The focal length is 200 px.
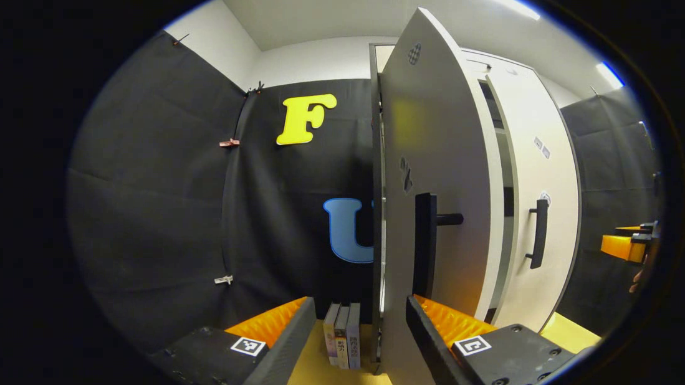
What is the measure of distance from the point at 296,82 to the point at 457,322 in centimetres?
126.3

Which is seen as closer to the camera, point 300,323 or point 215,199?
point 300,323

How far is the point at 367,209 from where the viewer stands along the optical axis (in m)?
0.85

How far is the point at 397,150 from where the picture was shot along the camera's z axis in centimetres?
30.6

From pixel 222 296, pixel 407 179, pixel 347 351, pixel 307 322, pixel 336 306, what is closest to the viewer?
pixel 307 322

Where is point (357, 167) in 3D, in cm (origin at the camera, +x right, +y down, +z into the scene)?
(6.4, -12.7, 86.9)

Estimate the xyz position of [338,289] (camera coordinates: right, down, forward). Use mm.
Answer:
(-26, 508, 825)

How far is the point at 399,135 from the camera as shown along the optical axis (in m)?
0.30

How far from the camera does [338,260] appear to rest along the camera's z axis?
83.9 cm

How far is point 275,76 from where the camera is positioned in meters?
1.01

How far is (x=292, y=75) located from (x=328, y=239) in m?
1.08

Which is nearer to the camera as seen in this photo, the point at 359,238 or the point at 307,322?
the point at 307,322

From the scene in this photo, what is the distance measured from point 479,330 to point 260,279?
991 mm

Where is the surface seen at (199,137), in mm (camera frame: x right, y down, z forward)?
(-645, -289, 692)

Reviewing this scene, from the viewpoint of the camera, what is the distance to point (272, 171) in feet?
2.96

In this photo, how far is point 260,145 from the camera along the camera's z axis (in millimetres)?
925

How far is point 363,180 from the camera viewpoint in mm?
861

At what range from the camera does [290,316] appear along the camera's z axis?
0.10 meters

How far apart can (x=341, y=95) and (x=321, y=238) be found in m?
0.81

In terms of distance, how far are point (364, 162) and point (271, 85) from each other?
2.652ft

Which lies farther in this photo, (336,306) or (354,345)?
(336,306)

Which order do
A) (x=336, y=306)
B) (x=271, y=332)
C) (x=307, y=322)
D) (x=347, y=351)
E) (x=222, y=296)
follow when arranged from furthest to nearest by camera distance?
(x=222, y=296) → (x=336, y=306) → (x=347, y=351) → (x=307, y=322) → (x=271, y=332)

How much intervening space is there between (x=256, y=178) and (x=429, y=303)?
3.082 feet
